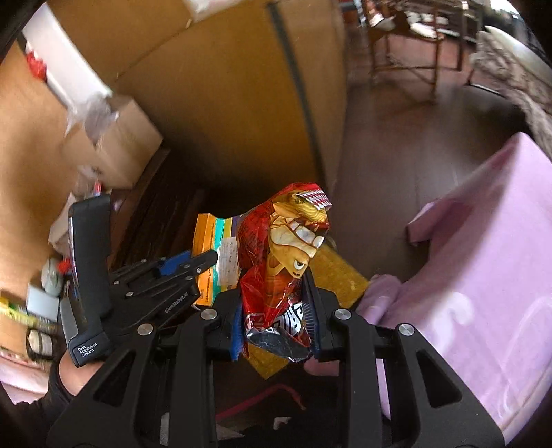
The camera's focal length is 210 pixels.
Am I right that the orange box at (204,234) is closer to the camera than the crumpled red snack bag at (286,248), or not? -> nope
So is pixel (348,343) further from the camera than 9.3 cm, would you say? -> nope
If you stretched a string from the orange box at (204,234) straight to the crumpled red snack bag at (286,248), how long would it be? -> About 15.2 cm apart.
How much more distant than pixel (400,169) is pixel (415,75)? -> Just about 26.9 cm.
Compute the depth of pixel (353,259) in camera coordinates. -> Roughly 66.9 cm from the viewpoint.
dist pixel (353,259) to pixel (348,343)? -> ~65.8 cm
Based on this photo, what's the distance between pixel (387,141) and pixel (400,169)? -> That's roughly 17.5 cm.
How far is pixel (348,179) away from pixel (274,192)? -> Looks like 32.8 cm.
